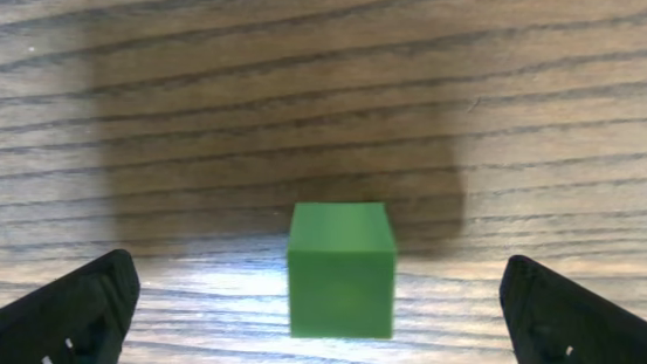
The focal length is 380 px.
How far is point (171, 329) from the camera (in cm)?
13.0
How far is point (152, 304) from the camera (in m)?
0.13
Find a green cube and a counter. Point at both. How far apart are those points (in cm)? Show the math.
Green cube: at (342, 268), depth ≈ 8.9 cm
Counter: at (296, 49), depth ≈ 10.3 cm
Gap in the image plane ≈ 5.6 cm
Depth gap = 10.3 − 8.9 = 1.4 cm
Distance = √(gap in the image plane² + depth gap²) = √(5.6² + 1.4²) = 5.8 cm
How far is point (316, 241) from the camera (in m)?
0.09
